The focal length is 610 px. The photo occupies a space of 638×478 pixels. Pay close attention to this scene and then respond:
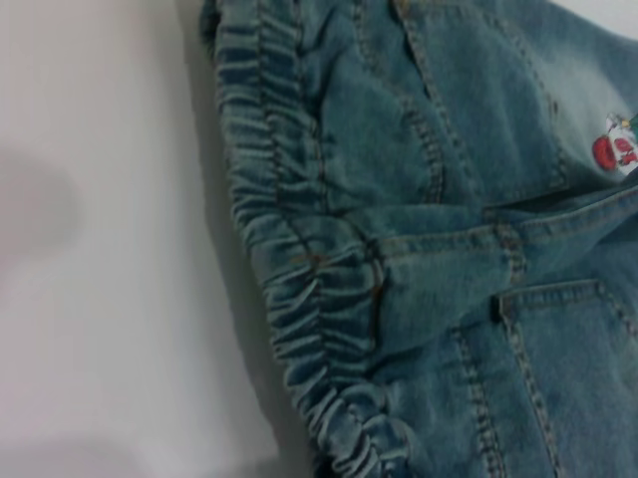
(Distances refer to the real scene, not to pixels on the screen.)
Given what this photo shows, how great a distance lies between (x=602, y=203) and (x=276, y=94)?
16.9 centimetres

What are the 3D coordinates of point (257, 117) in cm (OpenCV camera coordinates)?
(-2.0, -4.7, 23.0)

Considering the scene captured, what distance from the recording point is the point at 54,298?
7.14 inches

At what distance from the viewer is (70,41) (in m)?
0.212

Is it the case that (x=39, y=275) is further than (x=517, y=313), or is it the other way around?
(x=517, y=313)

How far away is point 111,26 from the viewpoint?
0.224 m

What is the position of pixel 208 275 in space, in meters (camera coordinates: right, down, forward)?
(-0.036, 0.012, 0.214)

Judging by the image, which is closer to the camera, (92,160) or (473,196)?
(92,160)

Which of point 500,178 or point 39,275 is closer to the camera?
point 39,275

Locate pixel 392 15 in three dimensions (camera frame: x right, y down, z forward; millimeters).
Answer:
(40, -114, 308)

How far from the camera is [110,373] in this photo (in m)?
0.184

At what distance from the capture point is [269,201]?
0.218 meters

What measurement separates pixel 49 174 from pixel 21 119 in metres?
0.020

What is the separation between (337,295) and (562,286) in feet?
0.479

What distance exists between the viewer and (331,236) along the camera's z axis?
0.707ft

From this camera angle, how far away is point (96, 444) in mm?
175

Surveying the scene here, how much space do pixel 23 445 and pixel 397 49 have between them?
239 mm

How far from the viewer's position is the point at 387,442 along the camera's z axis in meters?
0.209

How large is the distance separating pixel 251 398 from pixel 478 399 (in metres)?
0.094

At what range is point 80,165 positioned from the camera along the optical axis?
0.200 m
